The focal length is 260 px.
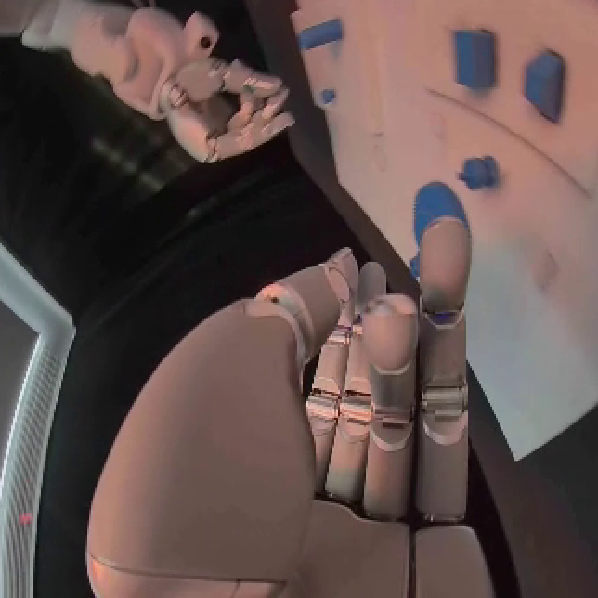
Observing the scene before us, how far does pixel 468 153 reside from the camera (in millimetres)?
132

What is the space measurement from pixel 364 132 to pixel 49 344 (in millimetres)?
1833

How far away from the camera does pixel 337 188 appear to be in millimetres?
423

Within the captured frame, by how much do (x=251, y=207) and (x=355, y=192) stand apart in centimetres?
88.6

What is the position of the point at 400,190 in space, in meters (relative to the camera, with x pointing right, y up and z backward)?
(0.101, 0.089, -0.236)

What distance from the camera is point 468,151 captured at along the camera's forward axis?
0.431ft

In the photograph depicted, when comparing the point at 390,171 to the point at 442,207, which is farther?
the point at 390,171

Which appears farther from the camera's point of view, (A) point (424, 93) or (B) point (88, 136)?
(B) point (88, 136)

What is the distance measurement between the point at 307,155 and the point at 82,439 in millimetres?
1200

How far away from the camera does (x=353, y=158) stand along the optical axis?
316 mm

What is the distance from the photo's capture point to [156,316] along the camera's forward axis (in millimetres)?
964

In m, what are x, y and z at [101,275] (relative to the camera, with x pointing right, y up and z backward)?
(-1.195, 0.159, -1.235)

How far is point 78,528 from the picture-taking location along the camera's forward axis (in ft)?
1.675

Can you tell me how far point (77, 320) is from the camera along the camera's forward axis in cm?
128.6

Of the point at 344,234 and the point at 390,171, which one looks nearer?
the point at 390,171

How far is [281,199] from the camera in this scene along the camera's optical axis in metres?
1.116

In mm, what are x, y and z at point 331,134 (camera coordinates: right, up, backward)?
(51, 199, -354)

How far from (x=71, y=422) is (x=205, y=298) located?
85.4 cm

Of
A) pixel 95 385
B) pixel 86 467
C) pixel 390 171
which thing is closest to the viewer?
pixel 390 171

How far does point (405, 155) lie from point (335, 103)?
0.131 meters

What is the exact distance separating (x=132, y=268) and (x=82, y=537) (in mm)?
1165

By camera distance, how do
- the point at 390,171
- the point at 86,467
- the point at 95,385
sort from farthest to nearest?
the point at 95,385 → the point at 86,467 → the point at 390,171

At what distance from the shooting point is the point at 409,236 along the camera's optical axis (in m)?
0.251
